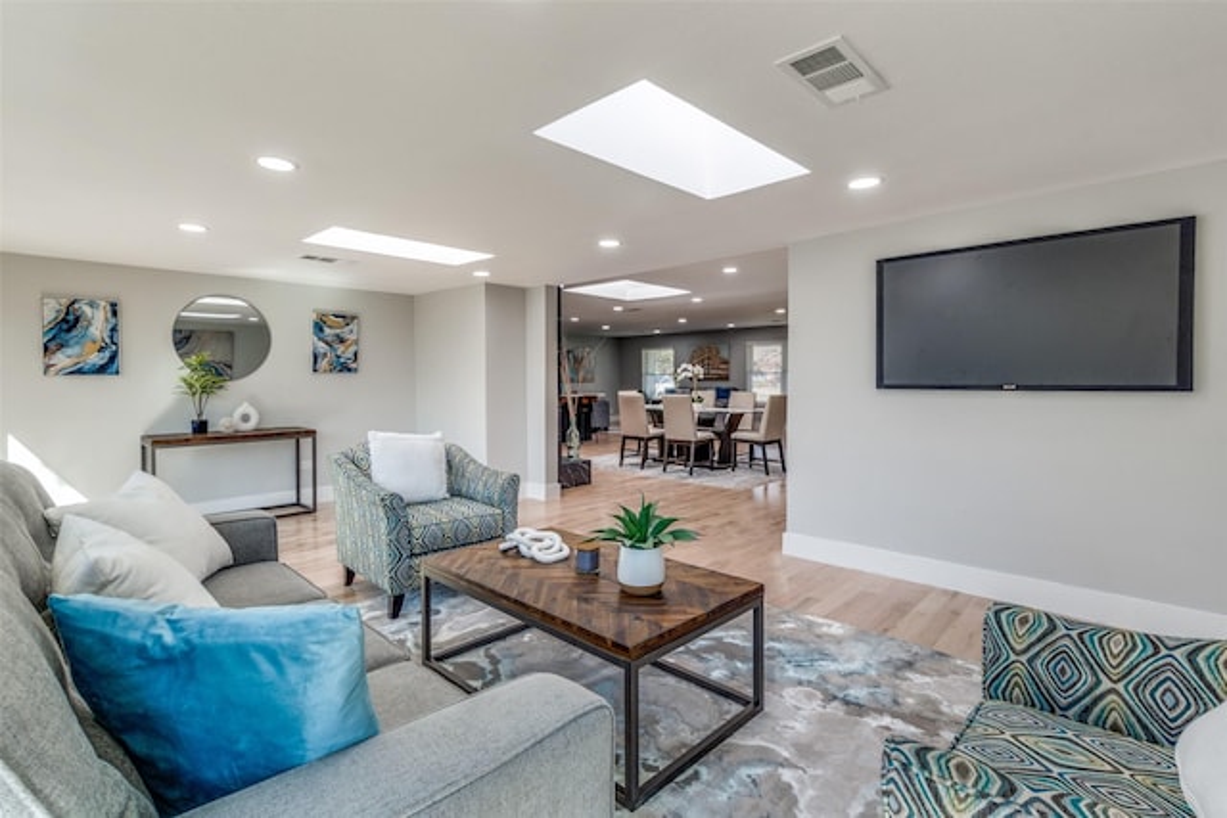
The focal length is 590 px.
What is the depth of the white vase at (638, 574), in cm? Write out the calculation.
Opposite edges: (641, 548), (641, 596)
Physical size: about 16.5 cm
Apparent size = 596 - 548 = 48 px
Distance from the camera = focal length * physical size / apparent size = 590 * 16.5 / 48 = 202.8 cm
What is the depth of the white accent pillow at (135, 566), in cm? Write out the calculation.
Opposite edges: (51, 585), (216, 600)
Physical size: about 34.9 cm
Apparent size = sqrt((216 - 51)^2 + (600 - 585)^2) = 166 px
Distance from the camera = focal length * physical size / apparent size = 590 * 34.9 / 166 = 124.0 cm
